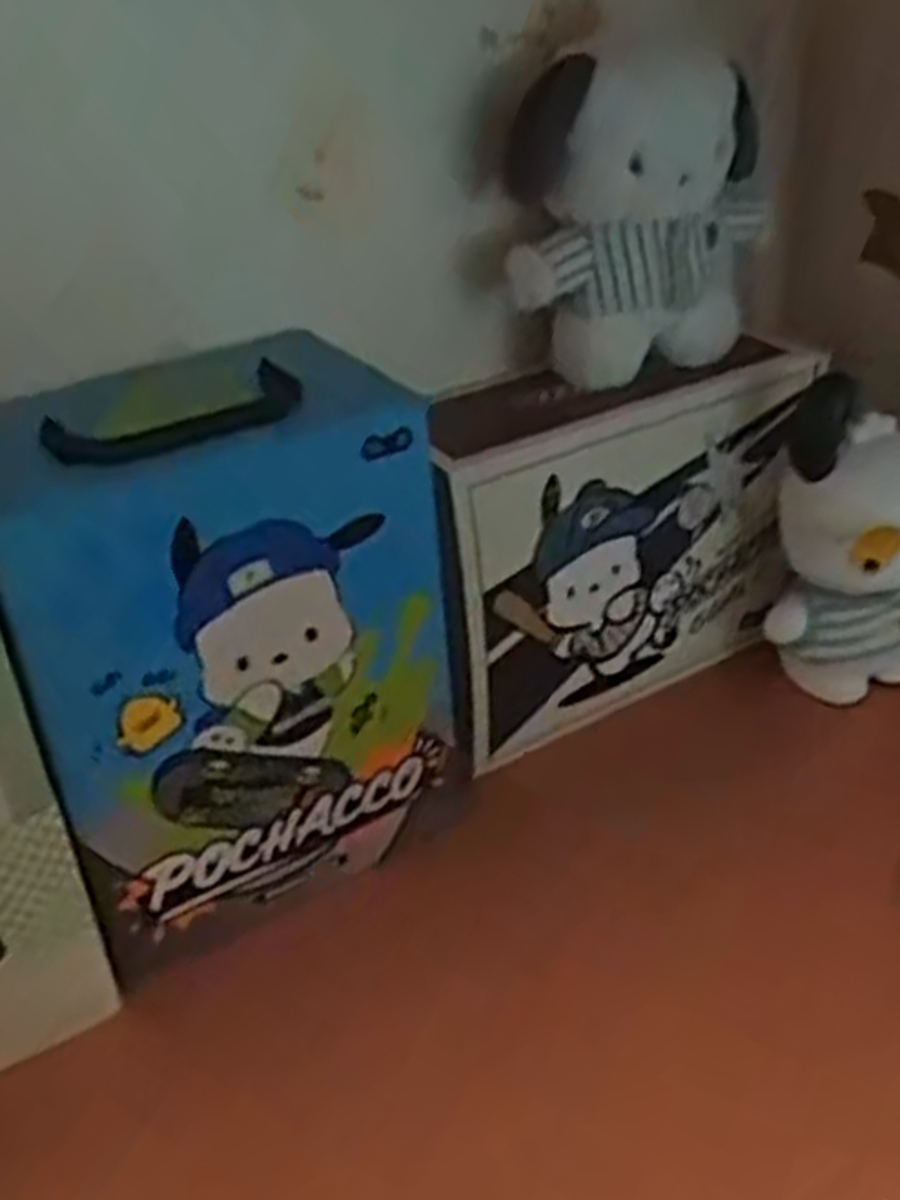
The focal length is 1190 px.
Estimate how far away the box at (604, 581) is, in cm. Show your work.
Opposite edges: (513, 378), (510, 762)
Physical span ≈ 22.3 cm
Span in the image = √((513 - 510)² + (762 - 378)²) = 384 px
Depth = focal length · physical span / span in the image = 1190 · 22.3 / 384 = 69.1 cm
